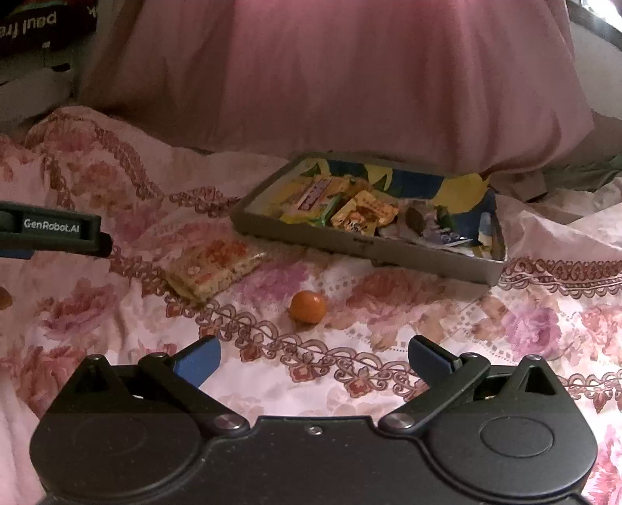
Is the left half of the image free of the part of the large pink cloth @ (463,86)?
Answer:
yes
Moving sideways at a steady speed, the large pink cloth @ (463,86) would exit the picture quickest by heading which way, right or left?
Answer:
right
